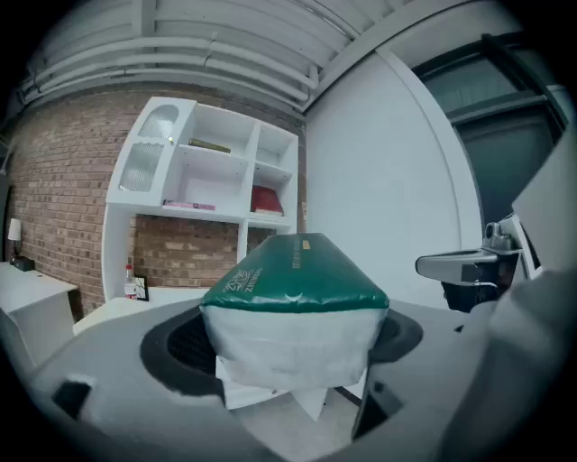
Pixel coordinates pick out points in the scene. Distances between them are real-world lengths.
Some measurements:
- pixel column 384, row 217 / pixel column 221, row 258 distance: 105.4 cm
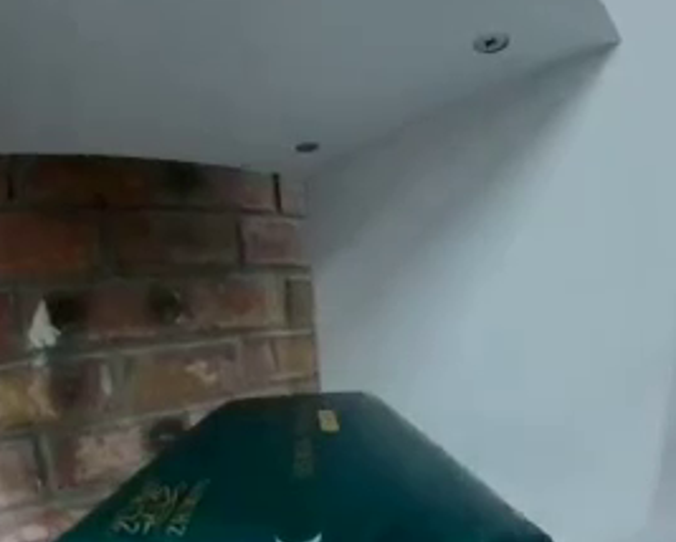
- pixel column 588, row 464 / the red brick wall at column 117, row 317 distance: 32.6 cm
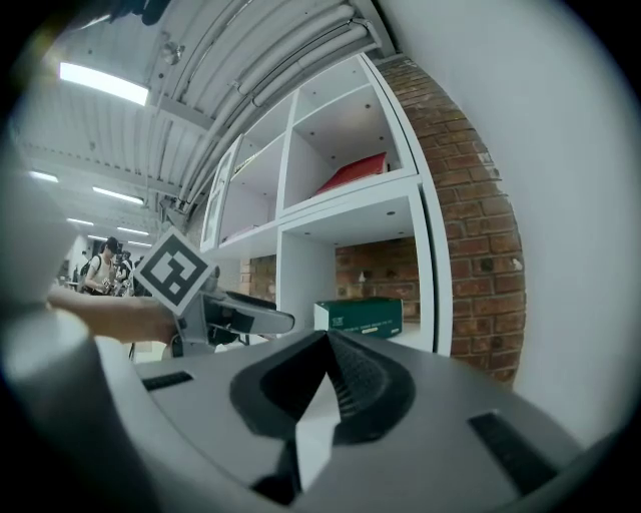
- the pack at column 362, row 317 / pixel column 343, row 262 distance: 33.8 cm
